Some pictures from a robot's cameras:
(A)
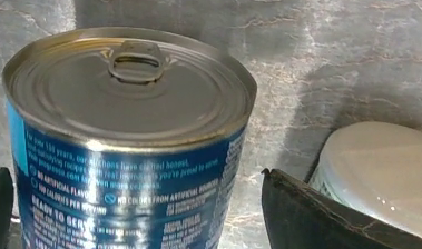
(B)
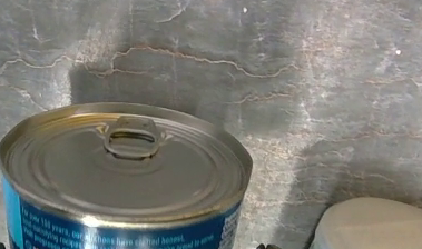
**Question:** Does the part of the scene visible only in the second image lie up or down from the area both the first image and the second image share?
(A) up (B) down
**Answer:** (A)

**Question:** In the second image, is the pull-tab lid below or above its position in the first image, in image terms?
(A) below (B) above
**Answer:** (A)

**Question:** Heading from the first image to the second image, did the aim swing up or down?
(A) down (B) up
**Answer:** (B)

